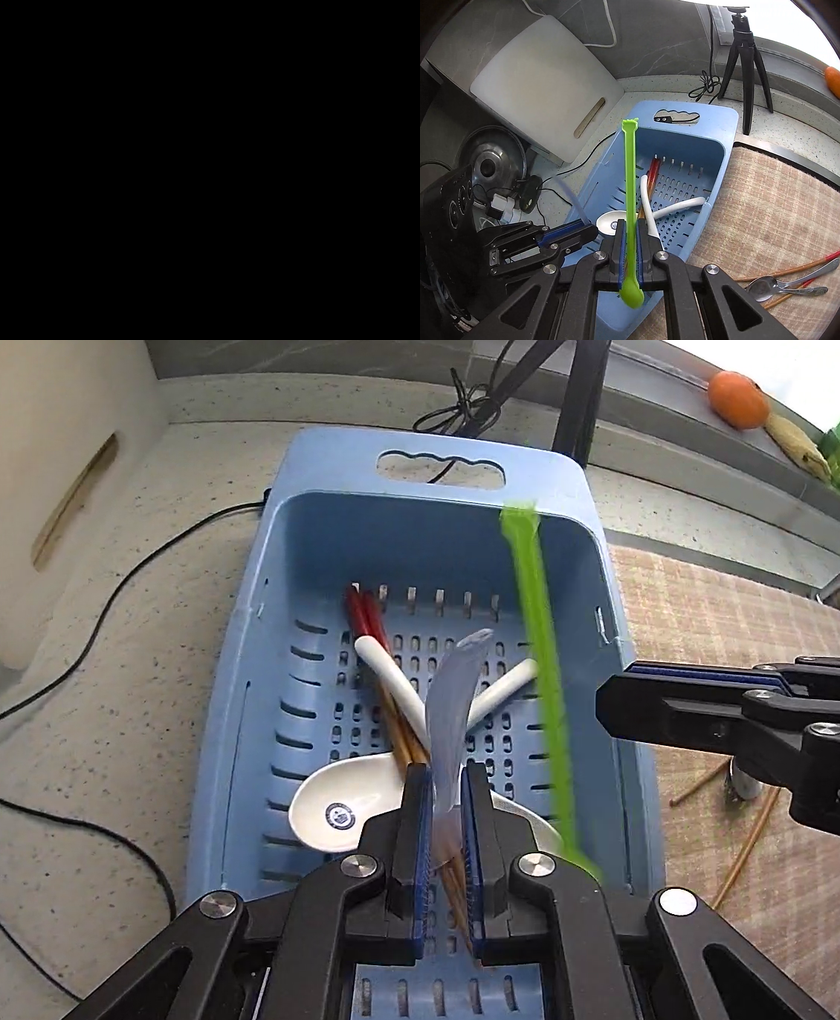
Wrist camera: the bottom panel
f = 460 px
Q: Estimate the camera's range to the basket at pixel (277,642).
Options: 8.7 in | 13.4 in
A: 8.7 in
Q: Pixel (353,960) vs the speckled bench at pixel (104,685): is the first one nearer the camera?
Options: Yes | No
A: Yes
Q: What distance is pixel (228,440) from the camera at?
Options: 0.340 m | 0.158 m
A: 0.340 m
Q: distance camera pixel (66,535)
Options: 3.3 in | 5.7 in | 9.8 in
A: 9.8 in
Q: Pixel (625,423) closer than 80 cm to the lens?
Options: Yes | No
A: Yes
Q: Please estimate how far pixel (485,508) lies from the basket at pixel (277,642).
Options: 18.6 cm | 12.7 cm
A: 12.7 cm
